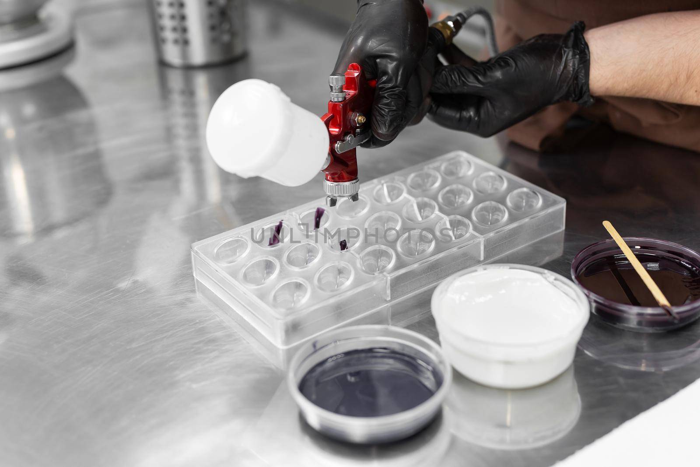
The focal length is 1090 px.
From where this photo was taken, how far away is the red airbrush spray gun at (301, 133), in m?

Roughly 0.670 meters

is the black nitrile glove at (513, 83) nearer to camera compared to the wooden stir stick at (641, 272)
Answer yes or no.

No

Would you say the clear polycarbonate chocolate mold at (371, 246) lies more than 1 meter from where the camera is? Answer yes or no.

No

